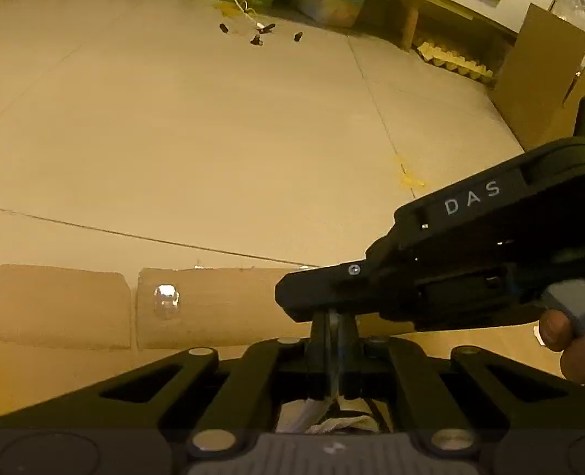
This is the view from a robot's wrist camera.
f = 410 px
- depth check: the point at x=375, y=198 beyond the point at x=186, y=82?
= No.
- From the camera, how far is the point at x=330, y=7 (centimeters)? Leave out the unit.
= 105.6
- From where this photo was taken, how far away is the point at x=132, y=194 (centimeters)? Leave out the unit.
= 42.0
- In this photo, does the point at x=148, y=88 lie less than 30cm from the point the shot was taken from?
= No.
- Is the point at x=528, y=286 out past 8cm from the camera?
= Yes.
